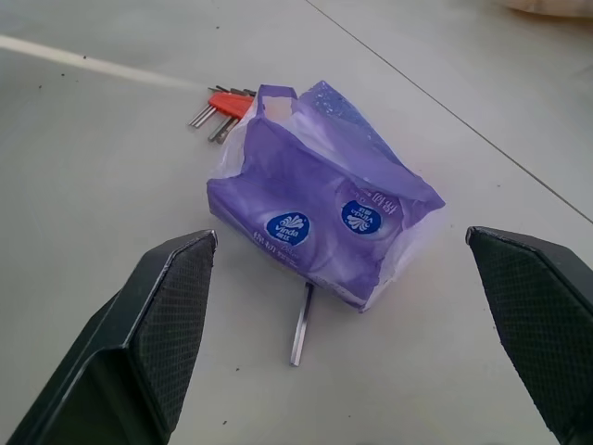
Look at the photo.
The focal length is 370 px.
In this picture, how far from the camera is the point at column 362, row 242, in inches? About 7.9 inches.
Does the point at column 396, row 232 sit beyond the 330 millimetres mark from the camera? nope
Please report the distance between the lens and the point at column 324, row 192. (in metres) 0.214 metres or so.
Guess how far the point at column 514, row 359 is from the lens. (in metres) Close to 0.081 metres.
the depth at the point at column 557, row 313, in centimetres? The point at column 557, row 313 sits about 6.7 centimetres away.
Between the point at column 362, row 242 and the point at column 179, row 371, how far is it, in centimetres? It comes to 14.3 centimetres.
